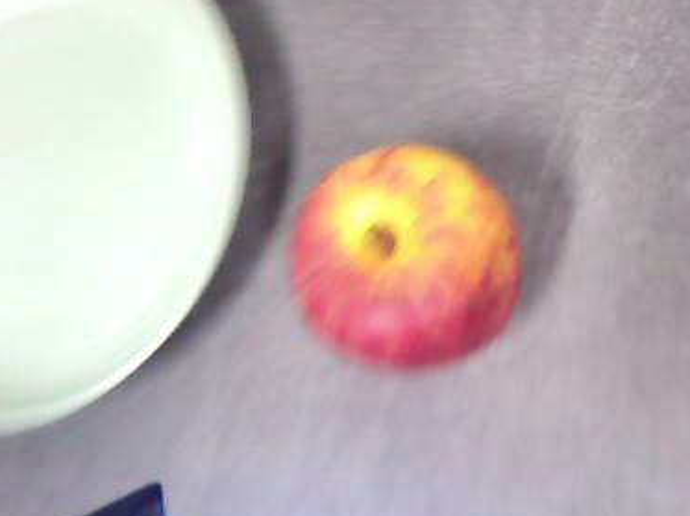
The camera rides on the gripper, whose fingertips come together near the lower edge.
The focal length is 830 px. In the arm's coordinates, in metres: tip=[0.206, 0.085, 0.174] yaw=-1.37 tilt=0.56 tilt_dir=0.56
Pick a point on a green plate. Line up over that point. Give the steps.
Green plate: pixel (24, 165)
Spot straight below the gripper: (548, 488)
Offset right in the image ≈ -0.218 m
Offset up in the image ≈ 0.131 m
Image right, in the arm's axes = (cos(yaw), sin(yaw)) = (cos(-1.37), sin(-1.37)) = (0.199, -0.980)
Image up, in the arm's axes = (-sin(yaw), cos(yaw)) = (0.980, 0.199)
Move = offset right * image right + offset up * image up = -0.218 * (0.199, -0.980) + 0.131 * (0.980, 0.199) = (0.085, 0.240) m
Target = tip + move = (0.206, 0.085) + (0.085, 0.240) = (0.291, 0.325) m
Distance to move = sqrt(0.085^2 + 0.240^2) = 0.255 m
Lined up already (within 0.02 m)? 0.255 >= 0.02, so no
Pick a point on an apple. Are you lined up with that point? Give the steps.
Apple: pixel (406, 252)
Spot straight below the gripper: (548, 488)
Offset right in the image ≈ -0.037 m
Offset up in the image ≈ 0.071 m
Image right, in the arm's axes = (cos(yaw), sin(yaw)) = (cos(-1.37), sin(-1.37)) = (0.199, -0.980)
Image up, in the arm's axes = (-sin(yaw), cos(yaw)) = (0.980, 0.199)
Move = offset right * image right + offset up * image up = -0.037 * (0.199, -0.980) + 0.071 * (0.980, 0.199) = (0.062, 0.050) m
Target = tip + move = (0.206, 0.085) + (0.062, 0.050) = (0.268, 0.135) m
Distance to move = sqrt(0.062^2 + 0.050^2) = 0.080 m
Lined up (within 0.02 m)? 0.080 >= 0.02, so no
